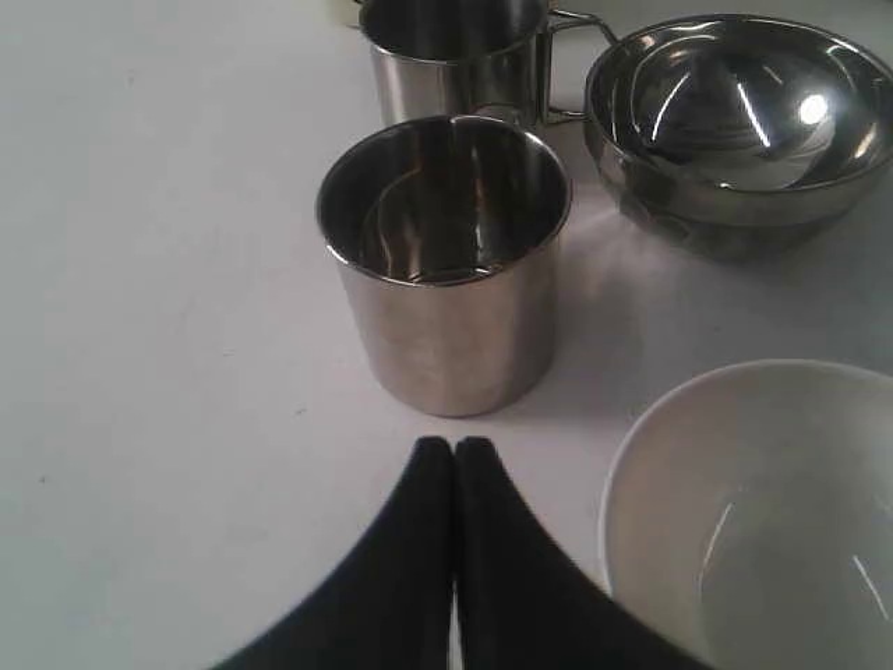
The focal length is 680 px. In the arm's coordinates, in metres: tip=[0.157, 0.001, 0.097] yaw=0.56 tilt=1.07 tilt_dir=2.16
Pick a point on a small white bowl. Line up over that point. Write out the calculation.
Small white bowl: pixel (748, 505)
Spot straight below the gripper: (467, 650)
Error right in the picture ≈ 0.088 m
Error up in the picture ≈ 0.039 m
Picture right, in the arm's axes = (cos(yaw), sin(yaw)) = (cos(0.56), sin(0.56)) = (0.847, 0.531)
Picture up, in the arm's axes = (-sin(yaw), cos(yaw)) = (-0.531, 0.847)
Move = error right × picture right + error up × picture up = 0.088 × (0.847, 0.531) + 0.039 × (-0.531, 0.847) = (0.054, 0.080) m
New position = tip + move = (0.157, 0.001) + (0.054, 0.080) = (0.211, 0.081) m
Length of the move = √(0.054² + 0.080²) = 0.097 m
Already lined up (within 0.02 m)? 0.097 ≥ 0.02, so no
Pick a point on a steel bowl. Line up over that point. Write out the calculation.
Steel bowl: pixel (740, 131)
Spot straight below the gripper: (467, 650)
Error right in the picture ≈ 0.122 m
Error up in the picture ≈ 0.197 m
Picture right, in the arm's axes = (cos(yaw), sin(yaw)) = (cos(0.56), sin(0.56)) = (0.847, 0.531)
Picture up, in the arm's axes = (-sin(yaw), cos(yaw)) = (-0.531, 0.847)
Move = error right × picture right + error up × picture up = 0.122 × (0.847, 0.531) + 0.197 × (-0.531, 0.847) = (-0.001, 0.232) m
New position = tip + move = (0.157, 0.001) + (-0.001, 0.232) = (0.156, 0.233) m
Length of the move = √((-0.001)² + 0.232²) = 0.232 m
Already lined up (within 0.02 m)? 0.232 ≥ 0.02, so no
